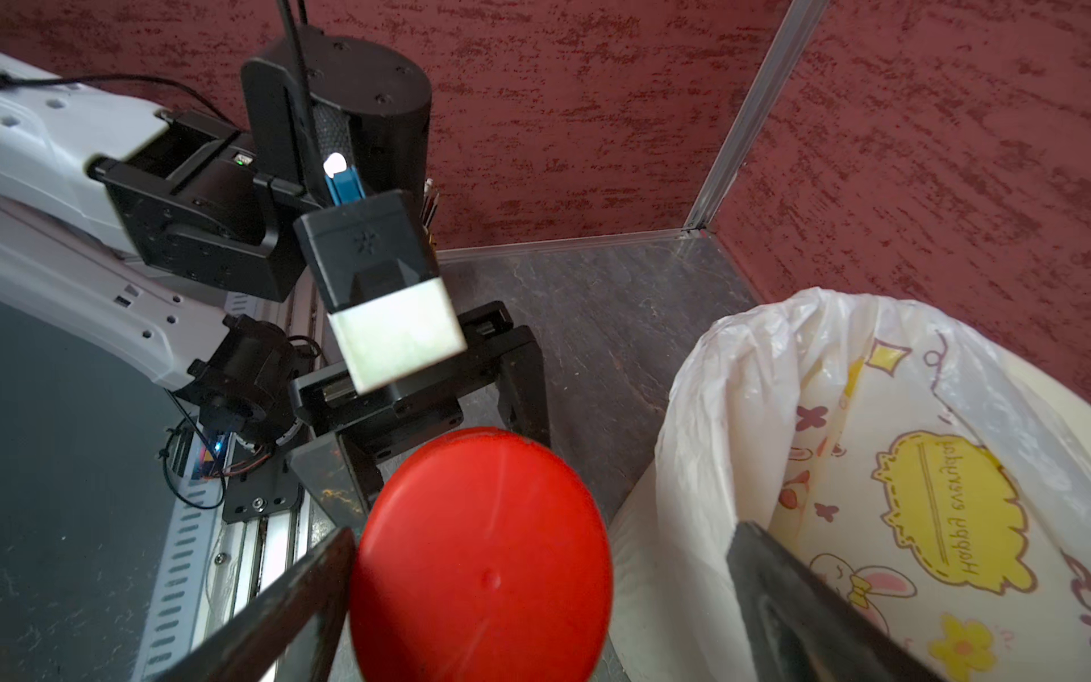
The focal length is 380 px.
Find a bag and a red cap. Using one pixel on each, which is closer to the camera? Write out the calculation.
Bag: at (854, 427), depth ≈ 26.7 cm
Red cap: at (483, 576), depth ≈ 8.7 cm
Compare the depths: 8.7 < 26.7
Closer to the camera: red cap
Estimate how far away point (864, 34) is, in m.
0.496
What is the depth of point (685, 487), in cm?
20.2
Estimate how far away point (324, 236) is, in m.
0.095
